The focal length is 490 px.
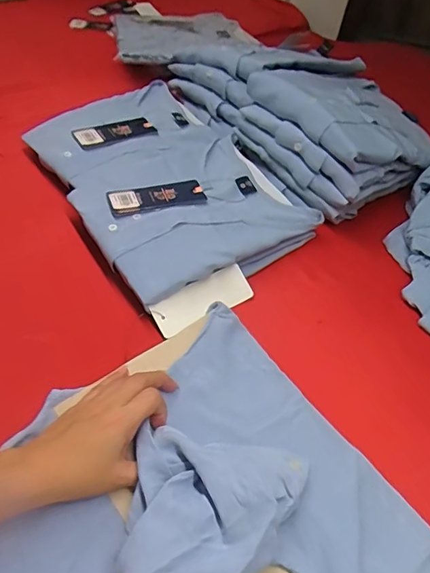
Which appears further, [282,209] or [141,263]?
[282,209]

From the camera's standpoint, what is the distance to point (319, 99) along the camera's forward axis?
24.30 inches

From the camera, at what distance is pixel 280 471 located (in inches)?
16.31

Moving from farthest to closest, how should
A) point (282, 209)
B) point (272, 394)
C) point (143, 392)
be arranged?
point (282, 209)
point (272, 394)
point (143, 392)

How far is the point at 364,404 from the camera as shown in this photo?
530 millimetres

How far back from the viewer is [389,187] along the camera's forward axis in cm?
69.1

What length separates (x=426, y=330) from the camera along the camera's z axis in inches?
22.09

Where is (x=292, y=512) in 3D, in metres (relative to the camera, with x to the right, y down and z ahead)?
(0.063, 0.183, 0.401)

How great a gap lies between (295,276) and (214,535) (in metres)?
0.315

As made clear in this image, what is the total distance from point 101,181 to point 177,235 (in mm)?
139

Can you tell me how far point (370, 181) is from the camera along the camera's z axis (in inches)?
24.60

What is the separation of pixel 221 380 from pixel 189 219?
206mm

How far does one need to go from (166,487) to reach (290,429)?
13.6cm

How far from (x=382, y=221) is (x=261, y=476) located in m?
0.414

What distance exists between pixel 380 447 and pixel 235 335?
0.190 m

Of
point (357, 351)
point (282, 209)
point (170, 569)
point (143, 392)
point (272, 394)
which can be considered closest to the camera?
point (170, 569)

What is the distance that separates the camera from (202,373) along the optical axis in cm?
50.0

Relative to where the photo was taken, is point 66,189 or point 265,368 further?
point 66,189

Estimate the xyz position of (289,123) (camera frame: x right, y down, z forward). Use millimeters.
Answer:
(97, -214, 637)

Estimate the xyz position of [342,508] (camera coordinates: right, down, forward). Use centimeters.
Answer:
(10.6, 18.5, 41.3)

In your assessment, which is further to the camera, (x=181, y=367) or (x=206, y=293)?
(x=206, y=293)

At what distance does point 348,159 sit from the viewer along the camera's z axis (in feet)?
1.908

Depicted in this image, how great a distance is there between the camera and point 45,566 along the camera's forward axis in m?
0.384
